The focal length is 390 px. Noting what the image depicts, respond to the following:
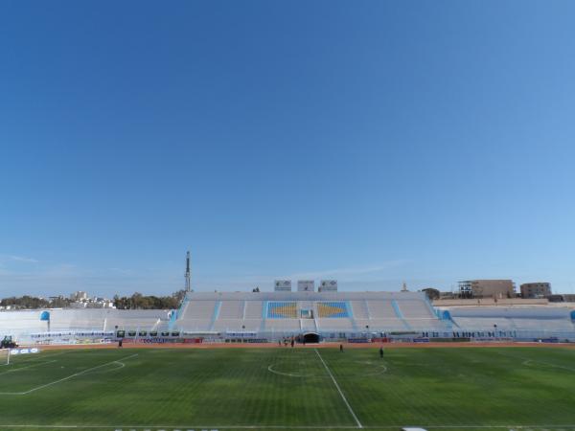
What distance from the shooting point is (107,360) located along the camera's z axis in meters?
47.2

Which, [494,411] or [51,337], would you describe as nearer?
[494,411]

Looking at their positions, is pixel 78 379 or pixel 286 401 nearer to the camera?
pixel 286 401

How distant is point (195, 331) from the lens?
2849 inches

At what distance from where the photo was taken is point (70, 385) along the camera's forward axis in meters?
32.5

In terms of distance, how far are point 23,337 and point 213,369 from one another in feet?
168

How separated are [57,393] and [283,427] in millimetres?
19785

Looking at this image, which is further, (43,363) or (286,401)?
(43,363)

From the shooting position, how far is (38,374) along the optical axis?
37.8 metres

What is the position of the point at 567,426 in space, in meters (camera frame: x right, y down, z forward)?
(15.23, 11.48, 20.94)

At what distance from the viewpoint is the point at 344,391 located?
29.3 meters

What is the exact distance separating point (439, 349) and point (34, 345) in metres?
67.2

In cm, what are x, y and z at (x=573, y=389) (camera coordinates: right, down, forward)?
(2222, 1351, 2994)

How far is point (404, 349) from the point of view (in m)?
57.4

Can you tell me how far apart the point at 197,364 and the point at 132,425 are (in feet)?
75.7

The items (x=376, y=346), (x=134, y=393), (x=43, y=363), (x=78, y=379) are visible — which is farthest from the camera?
(x=376, y=346)

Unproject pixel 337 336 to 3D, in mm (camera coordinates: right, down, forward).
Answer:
(9001, 21687, 68938)

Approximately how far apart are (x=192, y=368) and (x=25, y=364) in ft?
68.3

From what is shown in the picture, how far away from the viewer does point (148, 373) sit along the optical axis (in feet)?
125

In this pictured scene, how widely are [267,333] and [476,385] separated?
4376cm

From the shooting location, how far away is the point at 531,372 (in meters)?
37.6

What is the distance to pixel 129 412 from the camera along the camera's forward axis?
78.6 feet

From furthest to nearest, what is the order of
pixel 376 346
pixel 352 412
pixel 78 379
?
pixel 376 346, pixel 78 379, pixel 352 412
